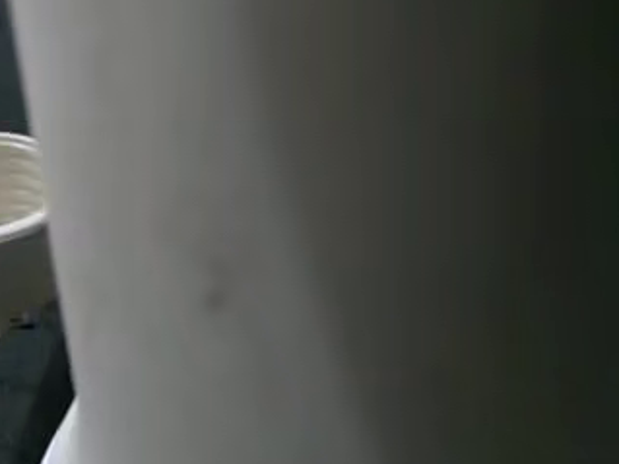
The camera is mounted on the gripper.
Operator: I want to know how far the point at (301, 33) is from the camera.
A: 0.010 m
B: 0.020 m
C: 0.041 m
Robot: C: 0.041 m
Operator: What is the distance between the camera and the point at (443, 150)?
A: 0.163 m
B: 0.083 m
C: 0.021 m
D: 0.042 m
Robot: D: 0.042 m
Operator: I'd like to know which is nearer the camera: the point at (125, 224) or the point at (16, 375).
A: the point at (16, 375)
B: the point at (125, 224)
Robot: B: the point at (125, 224)
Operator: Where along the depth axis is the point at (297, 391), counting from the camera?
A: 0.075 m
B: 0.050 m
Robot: B: 0.050 m
